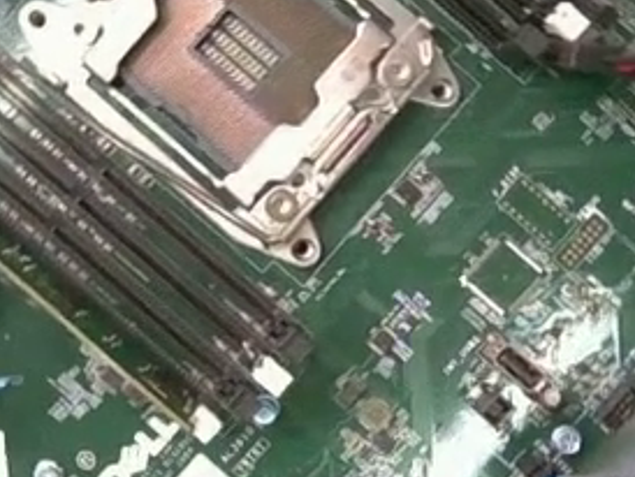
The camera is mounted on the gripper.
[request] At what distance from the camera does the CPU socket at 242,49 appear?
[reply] about 0.243 metres
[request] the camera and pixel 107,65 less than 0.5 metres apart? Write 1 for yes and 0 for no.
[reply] 1
